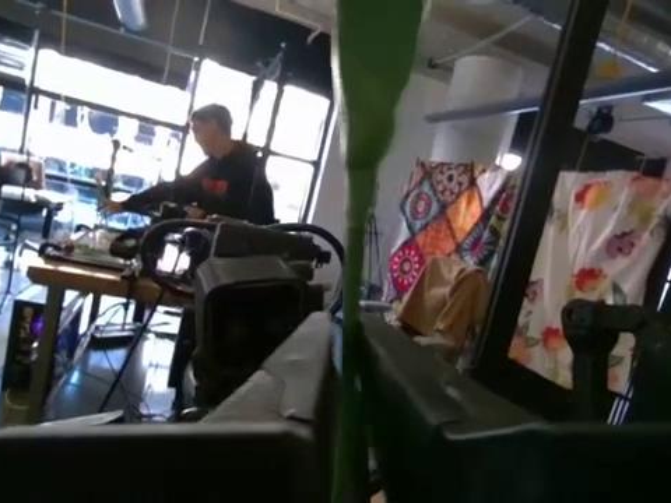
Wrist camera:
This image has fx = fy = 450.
What's the depth to the stem at (352, 294)? Use a full sentence.
=> In this image, the depth of the stem at (352, 294) is roughly 0.10 metres.
I'm trying to figure out how much farther back the surface at (213, 74) is than the leaf at (379, 84). Any idea? Use a full sentence.
=> The surface at (213, 74) sits deeper in the scene than the leaf at (379, 84), by 4.14 metres.
Please verify whether the lens is less than 1 metre from the surface at (541, 338).
=> No.
